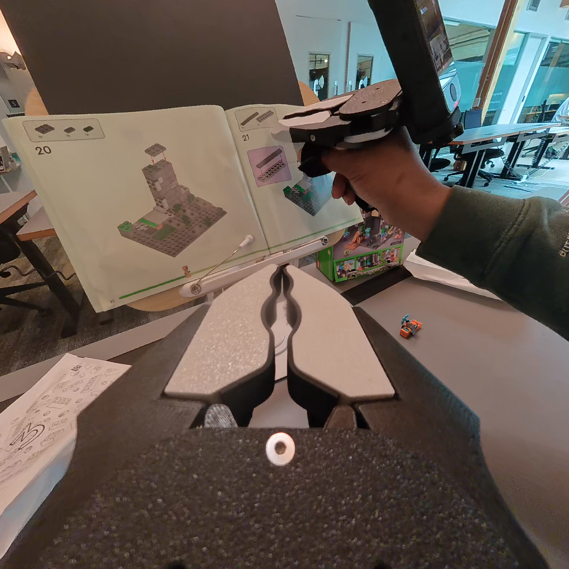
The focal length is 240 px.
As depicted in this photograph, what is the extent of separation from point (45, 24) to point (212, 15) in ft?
0.53

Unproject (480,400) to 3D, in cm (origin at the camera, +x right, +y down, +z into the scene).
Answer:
(25.7, 15.2, 31.4)

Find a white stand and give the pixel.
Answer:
[246,274]

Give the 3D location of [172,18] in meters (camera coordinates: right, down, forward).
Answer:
(-0.118, -0.281, 0.252)

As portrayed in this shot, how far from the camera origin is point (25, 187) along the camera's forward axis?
3.08 metres

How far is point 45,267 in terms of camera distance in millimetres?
1472

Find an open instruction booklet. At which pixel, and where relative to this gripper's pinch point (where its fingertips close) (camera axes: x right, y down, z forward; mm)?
[138,184], offset (-147, -92, 99)

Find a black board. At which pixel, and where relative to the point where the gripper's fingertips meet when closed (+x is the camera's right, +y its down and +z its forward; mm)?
(154,52), offset (-132, -229, 101)

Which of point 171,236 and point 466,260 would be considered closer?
point 466,260

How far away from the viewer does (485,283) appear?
216 mm

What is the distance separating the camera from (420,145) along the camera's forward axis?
287.2cm

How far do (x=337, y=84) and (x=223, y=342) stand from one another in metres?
5.95

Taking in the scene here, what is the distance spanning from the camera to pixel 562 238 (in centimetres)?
17.8

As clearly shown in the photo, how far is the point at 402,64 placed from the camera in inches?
6.63

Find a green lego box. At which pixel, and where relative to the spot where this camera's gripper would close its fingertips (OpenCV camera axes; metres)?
(366, 249), offset (0.187, -0.070, 0.398)

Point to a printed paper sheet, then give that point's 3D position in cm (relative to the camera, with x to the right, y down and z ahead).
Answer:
(46, 415), at (-30.2, 16.6, 30.2)

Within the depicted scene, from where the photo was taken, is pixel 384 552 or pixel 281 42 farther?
pixel 281 42

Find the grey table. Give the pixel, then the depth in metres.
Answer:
(492, 385), 0.329 metres

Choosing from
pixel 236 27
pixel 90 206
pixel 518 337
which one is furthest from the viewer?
pixel 518 337

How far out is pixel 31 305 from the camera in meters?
1.65

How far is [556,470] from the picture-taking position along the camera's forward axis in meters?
0.25

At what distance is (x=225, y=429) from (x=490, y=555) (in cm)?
4.9

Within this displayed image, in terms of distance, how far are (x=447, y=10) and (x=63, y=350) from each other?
6858 mm
